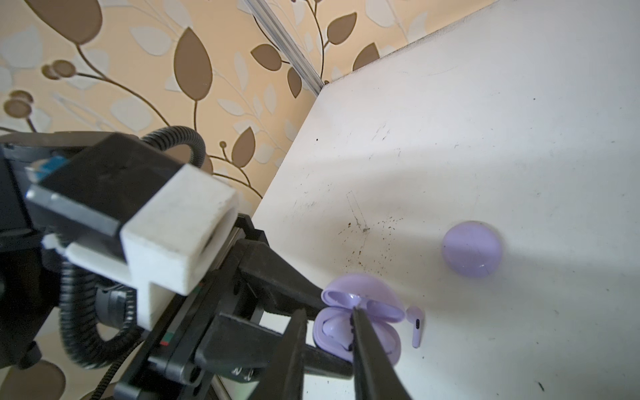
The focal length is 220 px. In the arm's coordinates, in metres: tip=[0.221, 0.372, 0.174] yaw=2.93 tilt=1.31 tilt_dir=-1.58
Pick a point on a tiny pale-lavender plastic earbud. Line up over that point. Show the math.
Tiny pale-lavender plastic earbud: at (414, 313)
Spot straight below the gripper: (444, 374)
Offset right in the picture ≈ -0.010 m
Offset up in the picture ≈ 0.047 m
Picture right, in the arm's axes = (cos(yaw), sin(yaw)) = (cos(2.93), sin(2.93)) = (-0.978, 0.210)
Picture up, in the arm's axes = (-sin(yaw), cos(yaw)) = (-0.210, -0.978)
Move = offset right × picture right + offset up × picture up = -0.010 × (-0.978, 0.210) + 0.047 × (-0.210, -0.978) = (0.000, -0.048) m
New position = tip + move = (0.221, 0.372) + (0.000, -0.048) = (0.221, 0.324) m
Length of the move = √(0.000² + (-0.048)²) = 0.048 m
Lined up to begin with (within 0.02 m)? 0.048 ≥ 0.02, so no
